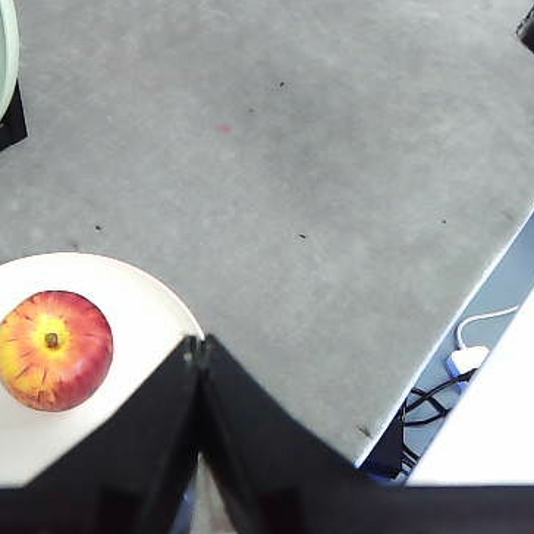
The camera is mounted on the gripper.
The apple at 52,349: how wide (inches)? Digits only. 3.0
depth of the apple at 52,349
Report lengths in inches. Digits only. 16.4
